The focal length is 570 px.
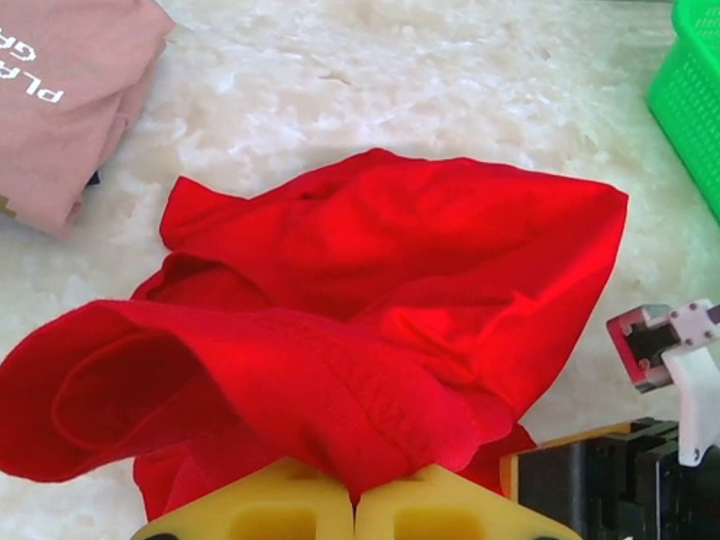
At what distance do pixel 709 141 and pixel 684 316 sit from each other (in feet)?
0.996

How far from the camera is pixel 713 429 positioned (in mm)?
276

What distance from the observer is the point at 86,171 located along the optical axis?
0.367 meters

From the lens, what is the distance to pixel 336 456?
3.06 inches

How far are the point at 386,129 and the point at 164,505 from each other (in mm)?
336

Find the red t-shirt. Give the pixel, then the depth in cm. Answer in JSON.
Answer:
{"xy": [390, 264], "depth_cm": 36.9}

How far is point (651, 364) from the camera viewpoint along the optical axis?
0.920 feet

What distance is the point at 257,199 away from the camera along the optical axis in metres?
0.413

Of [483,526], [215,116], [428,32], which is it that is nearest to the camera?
[483,526]

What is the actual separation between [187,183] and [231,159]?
0.049m

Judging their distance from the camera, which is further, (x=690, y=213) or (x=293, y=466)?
(x=690, y=213)

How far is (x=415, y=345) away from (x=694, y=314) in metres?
0.131

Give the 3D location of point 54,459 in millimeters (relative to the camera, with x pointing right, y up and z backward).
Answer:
(-59, -37, -108)

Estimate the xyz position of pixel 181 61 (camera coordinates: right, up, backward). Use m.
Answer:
(-0.152, 0.177, -0.480)

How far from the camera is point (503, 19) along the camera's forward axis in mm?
589

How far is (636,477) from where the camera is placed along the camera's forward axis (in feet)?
0.841

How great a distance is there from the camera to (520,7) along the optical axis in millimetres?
604

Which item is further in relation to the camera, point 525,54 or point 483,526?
point 525,54
